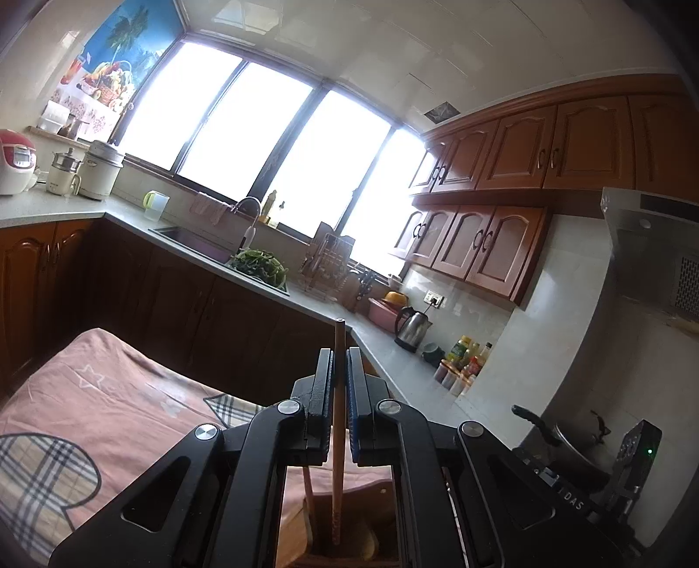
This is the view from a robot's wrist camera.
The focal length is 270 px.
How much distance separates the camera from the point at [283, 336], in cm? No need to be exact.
129 centimetres

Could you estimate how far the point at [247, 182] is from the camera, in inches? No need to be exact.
70 inches

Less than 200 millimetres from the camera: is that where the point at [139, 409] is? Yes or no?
no

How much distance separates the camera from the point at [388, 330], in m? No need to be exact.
1.67 metres

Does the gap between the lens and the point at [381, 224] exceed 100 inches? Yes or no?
no

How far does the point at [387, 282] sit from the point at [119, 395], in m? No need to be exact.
1.94 metres

